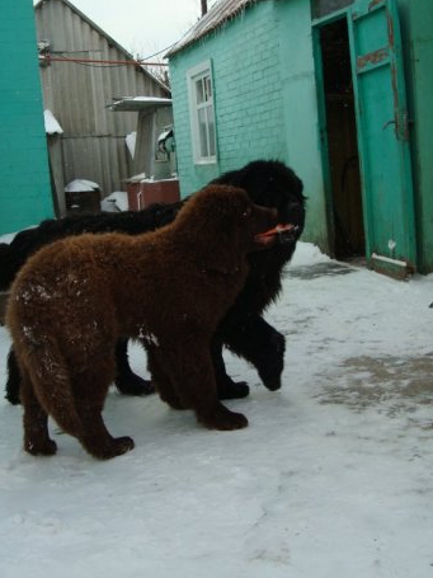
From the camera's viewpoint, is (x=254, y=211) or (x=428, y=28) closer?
(x=254, y=211)

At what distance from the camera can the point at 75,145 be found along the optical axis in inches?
832

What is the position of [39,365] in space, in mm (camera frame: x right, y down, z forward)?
(-766, 330, 2961)

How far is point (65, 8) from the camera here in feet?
71.2

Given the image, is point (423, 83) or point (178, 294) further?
point (423, 83)

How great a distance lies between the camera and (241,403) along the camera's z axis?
3904mm

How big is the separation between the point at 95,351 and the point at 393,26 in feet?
15.9

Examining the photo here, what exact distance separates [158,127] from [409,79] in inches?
481

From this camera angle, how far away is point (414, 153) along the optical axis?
6573 mm

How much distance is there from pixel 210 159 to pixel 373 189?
5.56 meters

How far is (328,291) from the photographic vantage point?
22.6ft

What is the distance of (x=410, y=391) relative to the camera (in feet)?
12.6

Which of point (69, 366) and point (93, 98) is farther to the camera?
point (93, 98)

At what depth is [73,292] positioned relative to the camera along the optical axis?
3018 millimetres

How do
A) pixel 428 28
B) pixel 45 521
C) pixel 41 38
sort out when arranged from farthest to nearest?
pixel 41 38, pixel 428 28, pixel 45 521

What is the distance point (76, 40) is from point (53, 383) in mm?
20936

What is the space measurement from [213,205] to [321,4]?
5743 mm

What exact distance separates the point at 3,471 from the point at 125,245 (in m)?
1.18

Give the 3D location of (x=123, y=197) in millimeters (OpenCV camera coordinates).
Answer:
(-2652, -2615, 19260)

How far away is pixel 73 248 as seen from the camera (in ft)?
10.4

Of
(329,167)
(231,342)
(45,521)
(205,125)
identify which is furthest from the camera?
(205,125)

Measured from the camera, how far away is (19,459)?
3.28 meters

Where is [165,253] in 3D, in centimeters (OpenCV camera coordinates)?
(-25, -17, 330)
